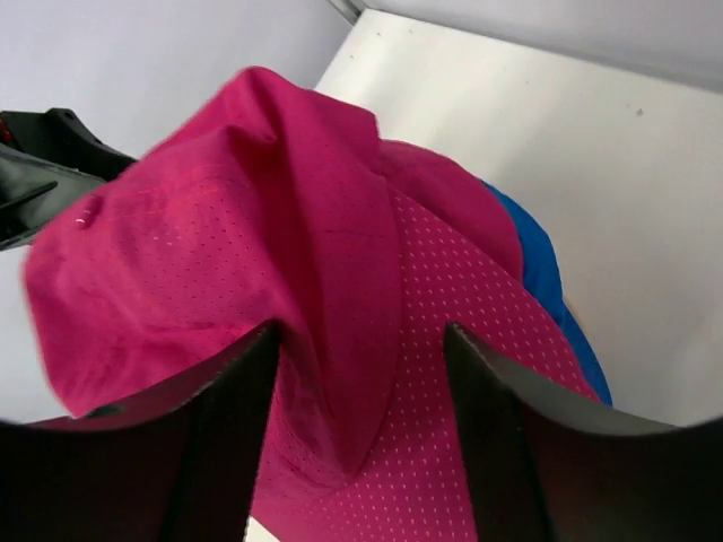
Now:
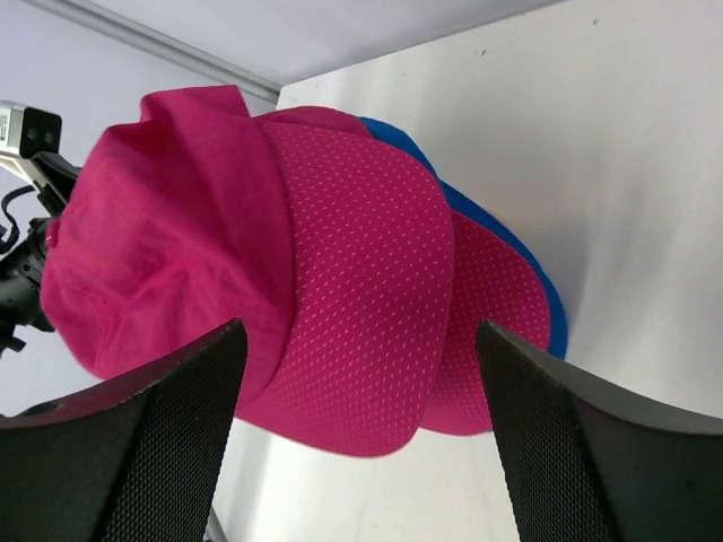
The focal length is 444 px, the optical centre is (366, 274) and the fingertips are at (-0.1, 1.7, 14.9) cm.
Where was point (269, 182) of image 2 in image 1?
[386, 295]
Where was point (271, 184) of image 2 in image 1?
[388, 299]
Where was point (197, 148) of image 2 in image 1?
[312, 208]
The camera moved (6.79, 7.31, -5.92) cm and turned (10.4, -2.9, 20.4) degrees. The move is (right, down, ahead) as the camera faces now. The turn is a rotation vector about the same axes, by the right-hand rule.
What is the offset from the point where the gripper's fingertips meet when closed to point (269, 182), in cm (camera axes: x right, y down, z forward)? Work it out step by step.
Match in image 1: (386, 295)
Lens distortion: small
Without the rotation = (386, 295) rotated by (-10.4, 2.9, -20.4) degrees = (430, 363)
Disparity in y = 363 - 182 = 181 px
Pixels from centre = 363 - 274 = 89 px
Depth = (focal length * move down - pixels from centre * move ahead) / disparity = (444 * 7.31 - 89 * (-5.92)) / 181 = (3245.64 - (-526.88)) / 181 = 3772.52 / 181 = 20.8 cm
Right of the camera = (x - centre x) * depth / focal length = (269 - 366) * 20.8 / 444 = -4.5 cm
Down from the camera = (y - centre y) * depth / focal length = (182 - 274) * 20.8 / 444 = -4.3 cm
Offset = (right, down, depth) - fingertips = (-4.5, -4.3, 20.8) - (-0.1, 1.7, 14.9) = (-4.4, -6.0, 5.9) cm
If I closed now, would that point be between the fingertips? no
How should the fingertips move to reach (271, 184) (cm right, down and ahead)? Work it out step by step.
Match in image 1: (388, 299)
Lens distortion: small
Without the rotation = (388, 299) rotated by (-10.4, 2.9, -20.4) degrees = (433, 366)
Disparity in y = 366 - 184 = 182 px
Pixels from centre = 366 - 274 = 92 px
Depth = (focal length * move down - pixels from centre * move ahead) / disparity = (444 * 7.31 - 92 * (-5.92)) / 182 = (3245.64 - (-544.64)) / 182 = 3790.28 / 182 = 20.8 cm
Right of the camera = (x - centre x) * depth / focal length = (271 - 366) * 20.8 / 444 = -4.5 cm
Down from the camera = (y - centre y) * depth / focal length = (184 - 274) * 20.8 / 444 = -4.2 cm
Offset = (right, down, depth) - fingertips = (-4.5, -4.2, 20.8) - (-0.1, 1.7, 14.9) = (-4.4, -5.9, 5.9) cm
If I closed now, would that point be between the fingertips? no
